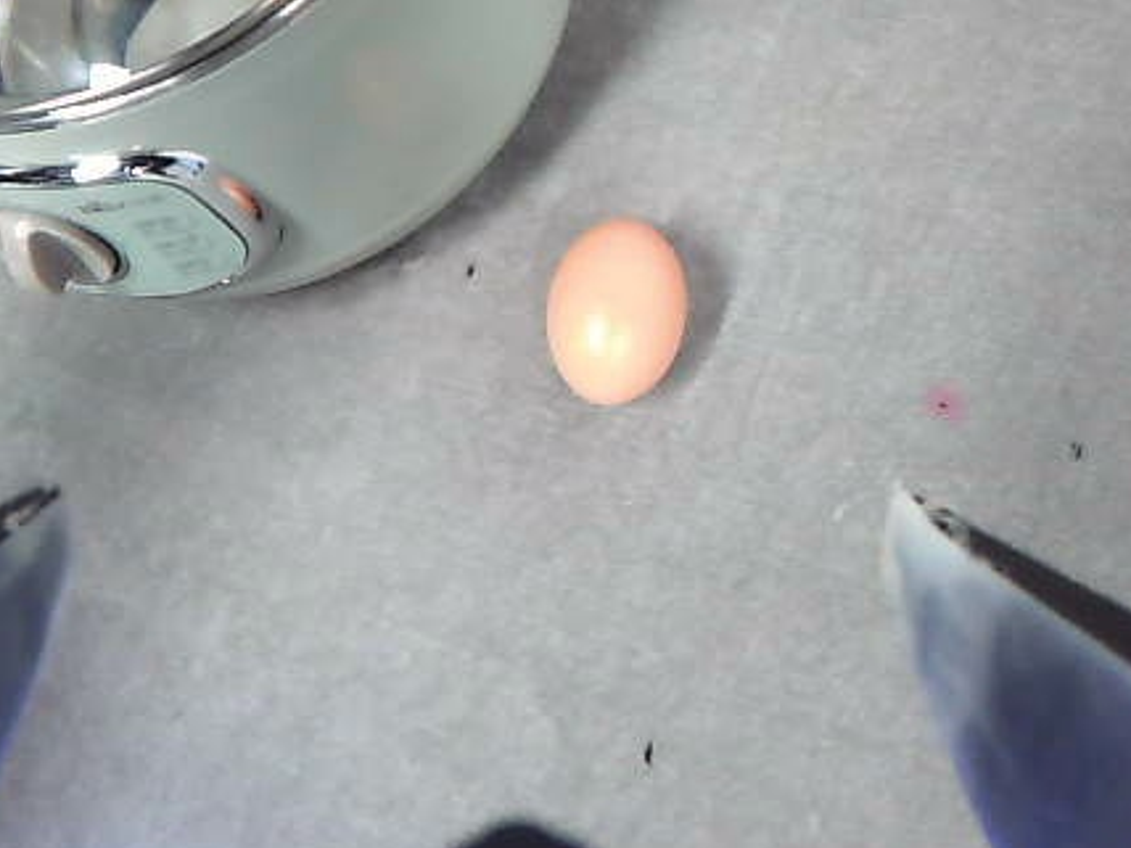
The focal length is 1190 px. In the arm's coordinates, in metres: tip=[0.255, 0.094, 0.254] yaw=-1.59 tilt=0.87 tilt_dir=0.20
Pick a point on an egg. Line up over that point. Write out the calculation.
Egg: pixel (622, 291)
Going straight down, the gripper lands at: (711, 779)
Offset right in the image ~ -0.014 m
Offset up in the image ~ 0.131 m
Image right, in the arm's axes = (cos(yaw), sin(yaw)) = (cos(-1.59), sin(-1.59)) = (-0.019, -1.000)
Image up, in the arm's axes = (-sin(yaw), cos(yaw)) = (1.000, -0.019)
Move = offset right * image right + offset up * image up = -0.014 * (-0.019, -1.000) + 0.131 * (1.000, -0.019) = (0.131, 0.012) m
New position = tip + move = (0.255, 0.094) + (0.131, 0.012) = (0.386, 0.106) m
Length of the move = sqrt(0.131**2 + 0.012**2) = 0.132 m
Lined up before moving (within 0.02 m)? 0.132 >= 0.02, so no
